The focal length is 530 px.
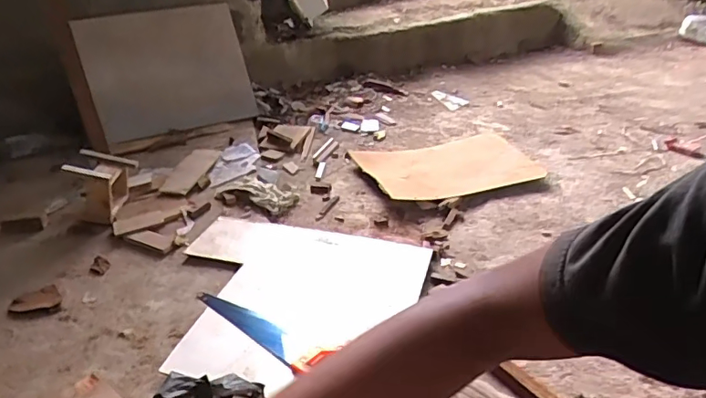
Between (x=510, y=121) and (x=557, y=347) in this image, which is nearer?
(x=557, y=347)

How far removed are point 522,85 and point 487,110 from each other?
32.6 cm

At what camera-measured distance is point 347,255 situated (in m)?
1.348

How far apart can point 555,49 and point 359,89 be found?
104.6 centimetres

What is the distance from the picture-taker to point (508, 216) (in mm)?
1485

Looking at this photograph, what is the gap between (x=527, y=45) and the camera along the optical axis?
8.611ft

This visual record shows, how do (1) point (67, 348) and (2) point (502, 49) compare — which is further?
(2) point (502, 49)

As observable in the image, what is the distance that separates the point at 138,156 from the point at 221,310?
99.2 centimetres

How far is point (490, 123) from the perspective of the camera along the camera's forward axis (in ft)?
6.685

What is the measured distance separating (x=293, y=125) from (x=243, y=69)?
0.980 feet

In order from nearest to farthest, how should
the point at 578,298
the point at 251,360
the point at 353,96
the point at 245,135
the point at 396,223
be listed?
1. the point at 578,298
2. the point at 251,360
3. the point at 396,223
4. the point at 245,135
5. the point at 353,96

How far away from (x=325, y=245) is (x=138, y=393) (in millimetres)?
565

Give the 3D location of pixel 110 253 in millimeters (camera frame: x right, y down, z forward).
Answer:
(-627, 141, 1370)

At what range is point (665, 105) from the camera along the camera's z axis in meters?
2.044

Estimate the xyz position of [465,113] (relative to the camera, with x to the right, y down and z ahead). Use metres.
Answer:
(0.454, -0.344, 2.132)

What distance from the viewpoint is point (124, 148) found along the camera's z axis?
1924 millimetres

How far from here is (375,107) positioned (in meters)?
2.177

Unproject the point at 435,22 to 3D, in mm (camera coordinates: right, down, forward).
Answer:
(402, -860, 2577)

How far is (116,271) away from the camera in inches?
51.88

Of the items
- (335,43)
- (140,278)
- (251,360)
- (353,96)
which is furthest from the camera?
(335,43)

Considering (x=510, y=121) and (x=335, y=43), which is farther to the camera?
(x=335, y=43)

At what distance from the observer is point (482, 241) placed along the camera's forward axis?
1401 mm

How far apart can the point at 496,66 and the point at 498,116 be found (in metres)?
0.509
